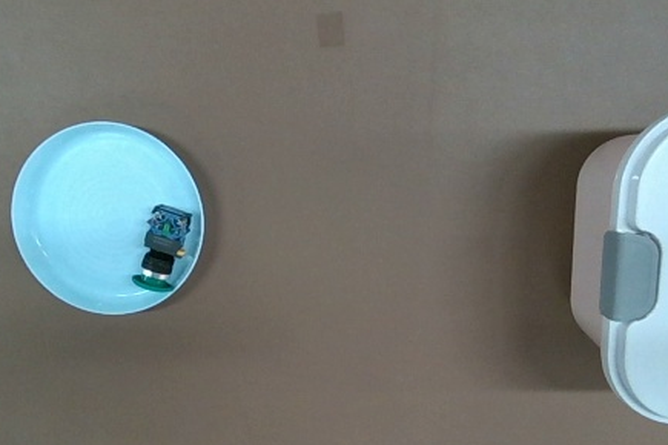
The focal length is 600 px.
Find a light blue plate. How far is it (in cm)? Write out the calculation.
Location: (89, 186)
Edge pixels: (37, 148), (177, 288)
Span in pixels = sqrt((177 - 37)**2 + (288 - 148)**2) = 198 px
Physical span ~ 18.6 cm
Depth = focal length * physical span / span in pixels = 600 * 18.6 / 198 = 56.4 cm
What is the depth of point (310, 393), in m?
0.609
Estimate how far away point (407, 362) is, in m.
0.599
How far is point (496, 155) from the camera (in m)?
0.559
